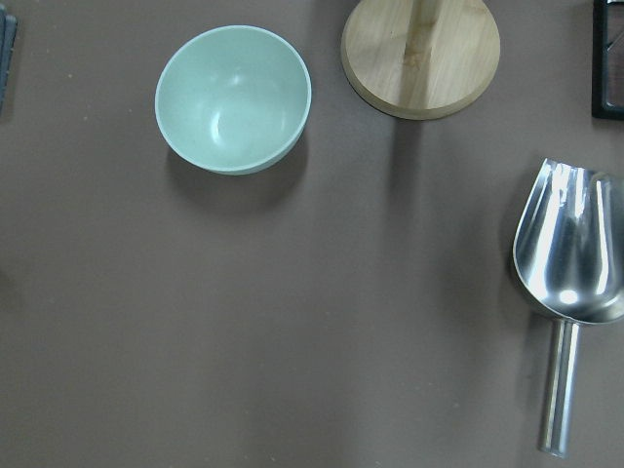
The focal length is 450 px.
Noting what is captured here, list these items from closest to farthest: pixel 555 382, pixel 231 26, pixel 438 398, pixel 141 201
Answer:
pixel 555 382, pixel 438 398, pixel 231 26, pixel 141 201

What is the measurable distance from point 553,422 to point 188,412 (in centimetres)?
28.0

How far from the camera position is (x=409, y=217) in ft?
1.320

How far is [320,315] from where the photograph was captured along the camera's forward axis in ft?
1.279

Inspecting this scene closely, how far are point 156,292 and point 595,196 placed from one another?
38.8 cm

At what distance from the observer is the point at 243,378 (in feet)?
1.256

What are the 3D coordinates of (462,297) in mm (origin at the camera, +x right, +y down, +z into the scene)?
(127, 56, 383)

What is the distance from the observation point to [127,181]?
0.432 metres

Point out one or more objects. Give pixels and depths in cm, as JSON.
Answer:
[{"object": "metal scoop", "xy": [570, 253], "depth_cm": 36.3}, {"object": "wooden stand", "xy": [420, 49], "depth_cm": 42.3}]

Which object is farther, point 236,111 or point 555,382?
point 236,111

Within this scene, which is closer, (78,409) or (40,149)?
(78,409)

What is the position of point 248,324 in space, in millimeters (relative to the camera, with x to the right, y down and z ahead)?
(-57, 80, 393)

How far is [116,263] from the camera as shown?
0.415 meters

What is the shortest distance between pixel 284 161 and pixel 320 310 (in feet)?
0.468

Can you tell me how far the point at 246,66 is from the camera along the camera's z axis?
0.428m

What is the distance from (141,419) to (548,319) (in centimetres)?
35.0

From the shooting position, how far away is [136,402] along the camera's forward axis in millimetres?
386

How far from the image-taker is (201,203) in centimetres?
42.1
